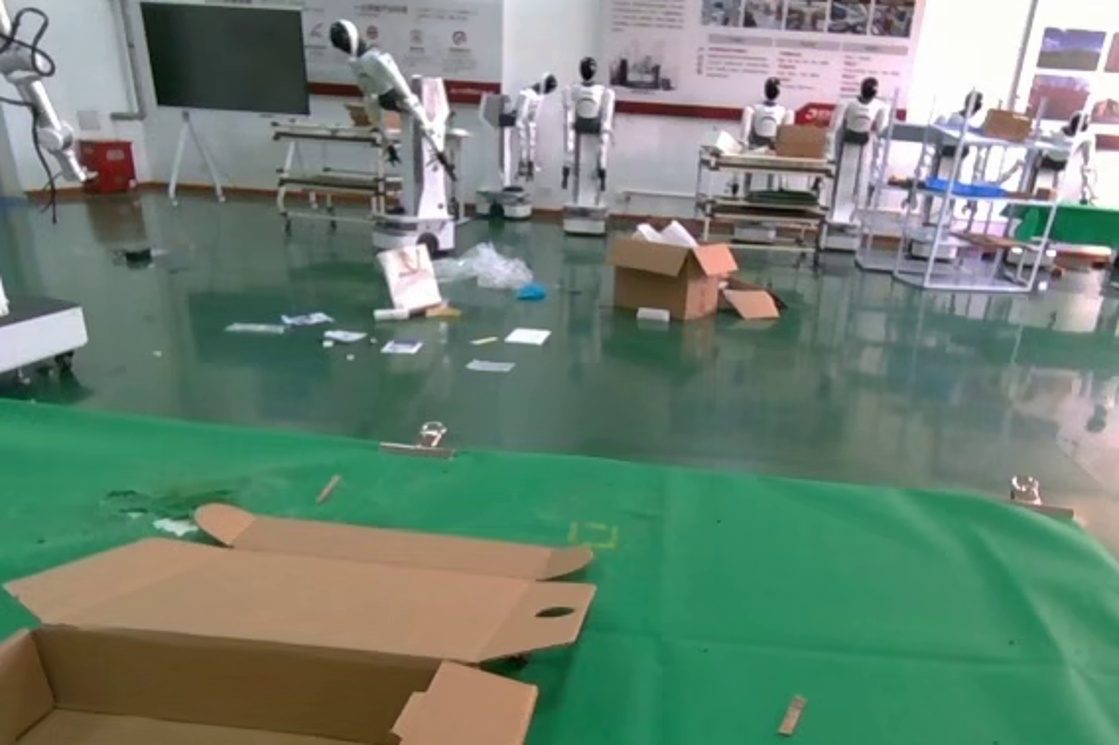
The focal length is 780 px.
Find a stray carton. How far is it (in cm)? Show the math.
Position in the image: (672, 278)
Endpoints: (615, 274), (717, 283)
Size in the image = √((717 - 615)² + (283 - 274)²) = 102 px
Actual size ≈ 55.4 cm
Distance = focal length × actual size / size in the image = 780 × 55.4 / 102 = 423.6 cm
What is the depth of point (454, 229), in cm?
570.9
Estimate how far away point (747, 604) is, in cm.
55.1
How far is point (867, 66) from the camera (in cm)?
543.6
